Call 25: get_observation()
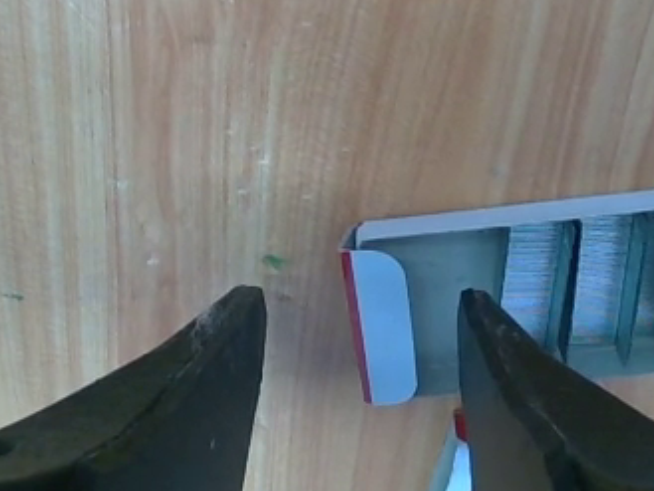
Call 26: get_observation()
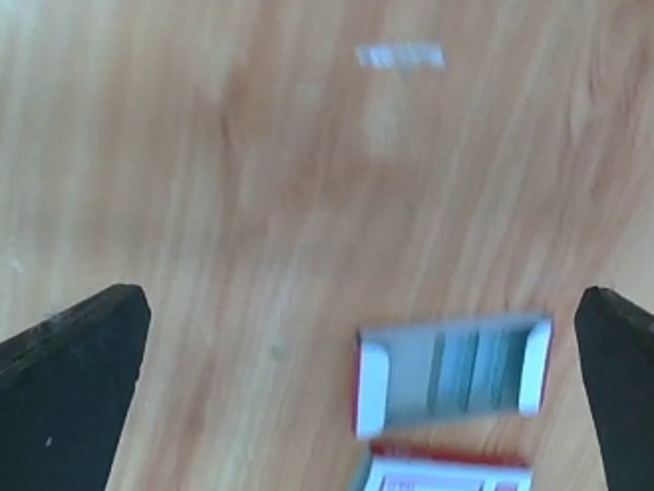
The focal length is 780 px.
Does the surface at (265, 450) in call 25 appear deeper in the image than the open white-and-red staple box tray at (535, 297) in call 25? Yes.
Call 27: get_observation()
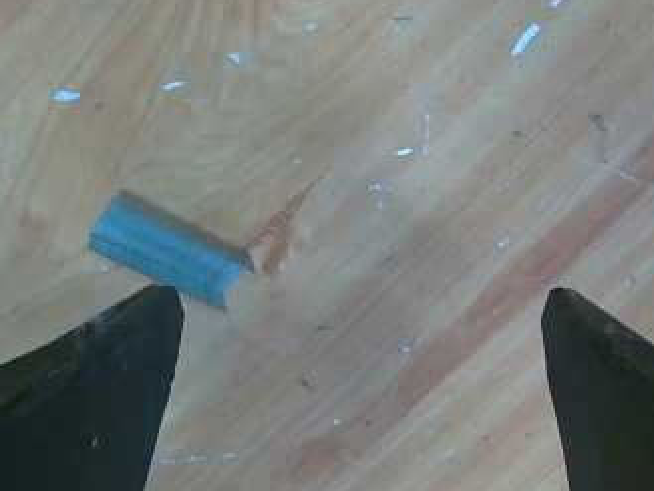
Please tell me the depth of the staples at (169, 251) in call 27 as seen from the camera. 7.1 inches from the camera.
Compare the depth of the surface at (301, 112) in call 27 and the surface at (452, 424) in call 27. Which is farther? It's the surface at (452, 424) in call 27.
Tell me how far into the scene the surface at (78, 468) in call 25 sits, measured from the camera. 2.7 inches or so.
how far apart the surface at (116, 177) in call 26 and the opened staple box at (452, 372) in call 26 Roughly 5.3 inches.
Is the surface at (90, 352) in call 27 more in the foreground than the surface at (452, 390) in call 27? Yes.
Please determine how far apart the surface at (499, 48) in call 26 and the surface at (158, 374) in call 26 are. Close to 6.0 inches.
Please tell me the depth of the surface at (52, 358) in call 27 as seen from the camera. Close to 4.3 inches.
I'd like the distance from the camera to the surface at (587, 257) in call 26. Somewhere near 10.7 inches.
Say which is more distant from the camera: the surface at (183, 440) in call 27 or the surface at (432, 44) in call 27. Looks like the surface at (183, 440) in call 27.
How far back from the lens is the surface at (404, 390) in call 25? It's roughly 6.2 inches from the lens.
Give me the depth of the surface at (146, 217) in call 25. Somewhere near 6.0 inches.
